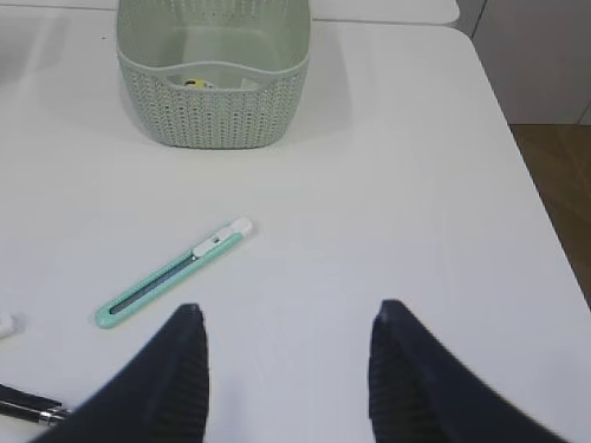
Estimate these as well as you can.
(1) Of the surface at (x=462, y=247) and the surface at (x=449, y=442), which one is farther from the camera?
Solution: the surface at (x=462, y=247)
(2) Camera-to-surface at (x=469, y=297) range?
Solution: 42.3cm
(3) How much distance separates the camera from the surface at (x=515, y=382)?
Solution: 38.6cm
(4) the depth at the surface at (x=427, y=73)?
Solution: 58.5cm
